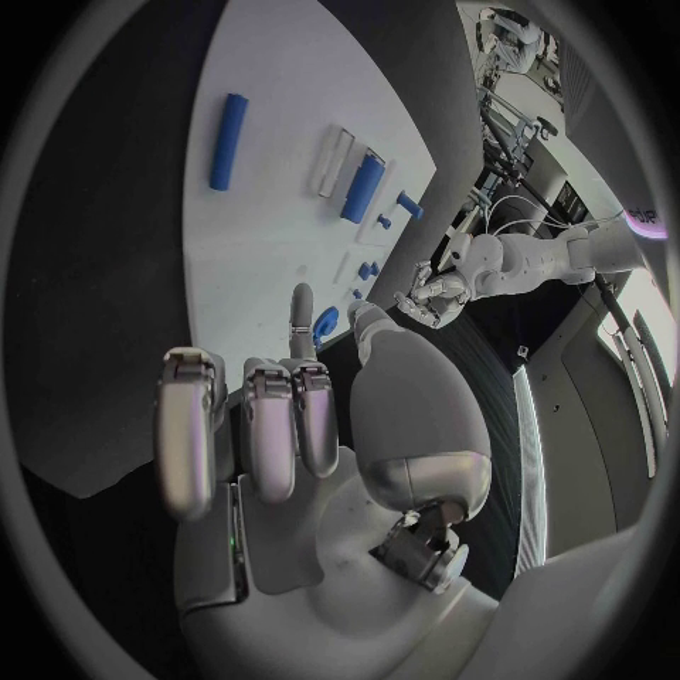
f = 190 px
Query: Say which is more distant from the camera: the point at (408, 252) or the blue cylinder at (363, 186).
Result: point at (408, 252)
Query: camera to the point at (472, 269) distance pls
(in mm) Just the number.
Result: 322
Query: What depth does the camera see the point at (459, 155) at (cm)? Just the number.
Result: 32
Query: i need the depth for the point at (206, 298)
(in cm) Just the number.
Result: 15
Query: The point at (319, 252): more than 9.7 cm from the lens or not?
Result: yes
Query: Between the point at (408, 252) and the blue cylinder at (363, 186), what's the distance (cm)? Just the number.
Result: 38
